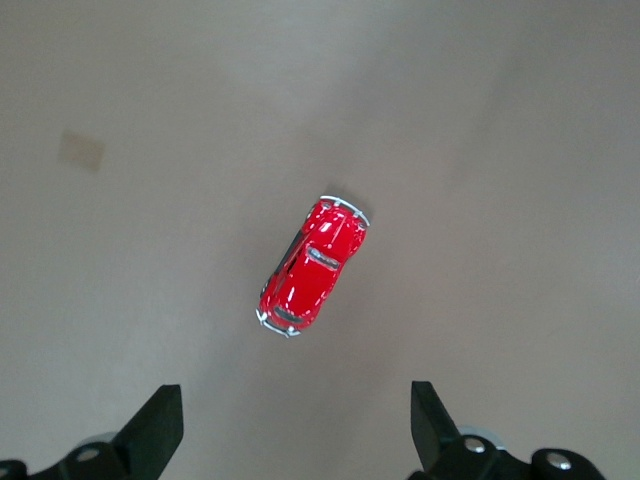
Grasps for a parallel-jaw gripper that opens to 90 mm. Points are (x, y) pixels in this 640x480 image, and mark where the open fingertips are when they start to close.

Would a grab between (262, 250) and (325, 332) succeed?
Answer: Yes

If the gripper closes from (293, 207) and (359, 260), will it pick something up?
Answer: Yes

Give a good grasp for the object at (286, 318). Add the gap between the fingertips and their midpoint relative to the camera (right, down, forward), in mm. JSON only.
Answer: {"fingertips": [[274, 248], [341, 286]], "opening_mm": 61, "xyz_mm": [-11, 19, 304]}

